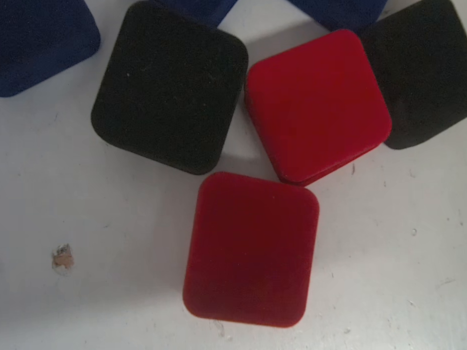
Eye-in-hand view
1. Is the breadth of the red box at (317,110) smaller than 3.3 centimeters? Write 1 for yes and 0 for no.
0
2. What's the camera's distance to the red box at (317,110)? Give it in cm. A rough figure will do. Leave out the unit.
16
